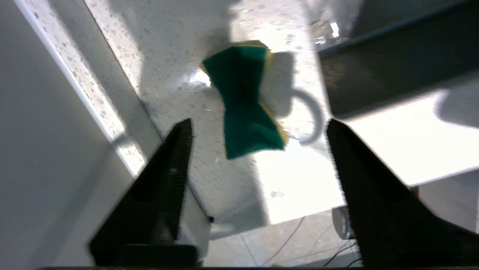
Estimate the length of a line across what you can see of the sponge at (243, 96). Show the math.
Real span ≈ 9.3 cm
Endpoints: (233, 44), (255, 152)
Span in the image = √((255 − 233)² + (152 − 44)²) = 110 px
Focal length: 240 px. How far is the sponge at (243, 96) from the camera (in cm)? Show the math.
Depth = focal length × real span / span in the image = 240 × 9.3 / 110 = 20.3 cm
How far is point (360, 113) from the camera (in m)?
0.23
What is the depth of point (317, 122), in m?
0.23
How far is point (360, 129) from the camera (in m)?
0.23
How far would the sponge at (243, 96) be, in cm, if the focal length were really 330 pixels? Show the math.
Depth = focal length × real span / span in the image = 330 × 9.3 / 110 = 27.9 cm
